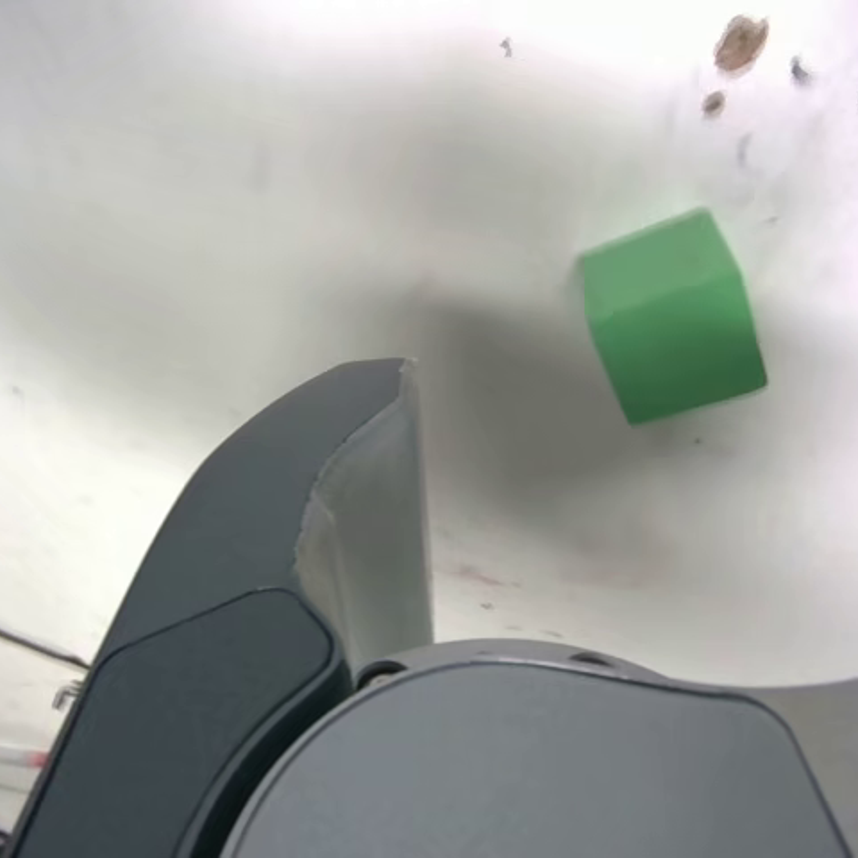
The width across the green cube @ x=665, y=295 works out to 3.8 cm.
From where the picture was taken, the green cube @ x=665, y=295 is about 17.8 cm away.
